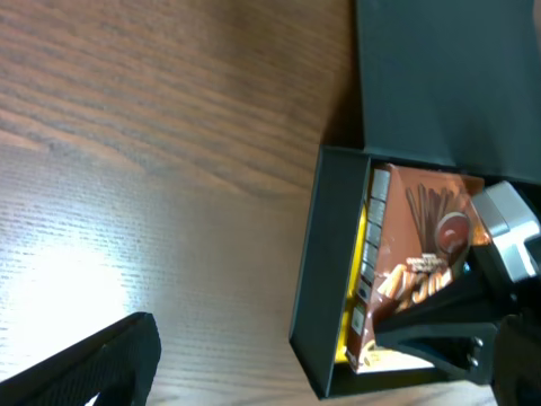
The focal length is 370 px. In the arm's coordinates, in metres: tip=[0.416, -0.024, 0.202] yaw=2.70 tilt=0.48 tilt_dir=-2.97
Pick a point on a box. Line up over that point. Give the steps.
Box: pixel (459, 113)
Spot straight below the gripper: (216, 198)
Gap right in the picture ≈ 0.171 m
Gap up in the picture ≈ 0.068 m
Picture right, in the arm's axes = (cos(yaw), sin(yaw)) = (cos(2.70), sin(2.70)) = (-0.904, 0.427)
Picture up, in the arm's axes = (-sin(yaw), cos(yaw)) = (-0.427, -0.904)
Move = gap right · picture right + gap up · picture up = 0.171 · (-0.904, 0.427) + 0.068 · (-0.427, -0.904) = (-0.184, 0.012) m
Target = tip + move = (0.416, -0.024) + (-0.184, 0.012) = (0.232, -0.012) m
Length of the move = √((-0.184)² + 0.012²) = 0.184 m
Lined up before the move (within 0.02 m)? 0.184 ≥ 0.02, so no
